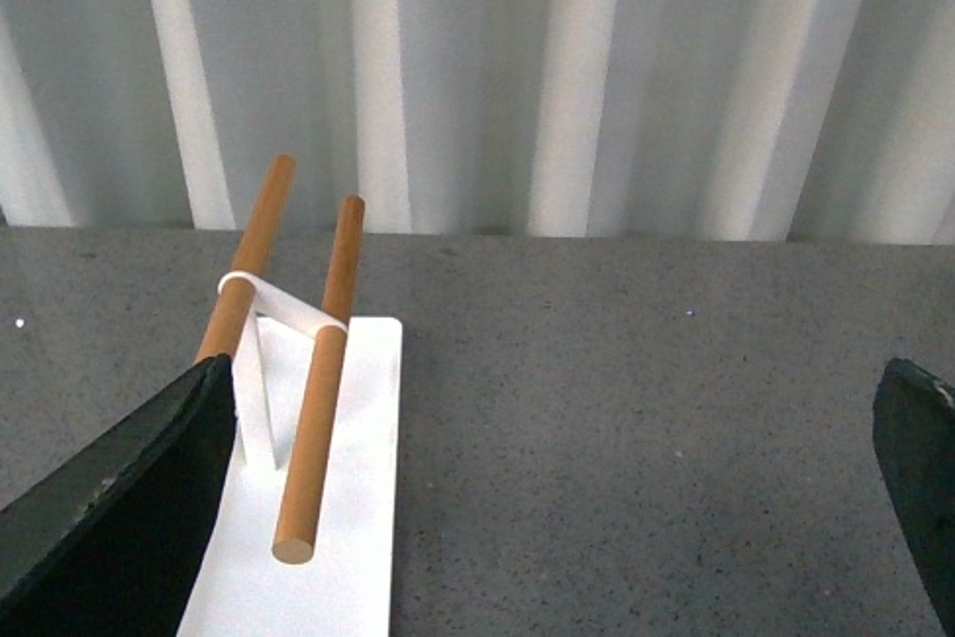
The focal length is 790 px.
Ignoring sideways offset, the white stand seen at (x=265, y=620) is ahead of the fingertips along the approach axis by 14.6 cm.
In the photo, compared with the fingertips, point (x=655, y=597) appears lower.
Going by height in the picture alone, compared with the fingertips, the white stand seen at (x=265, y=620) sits lower.
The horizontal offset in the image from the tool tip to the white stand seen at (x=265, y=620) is 10.7 cm to the left.
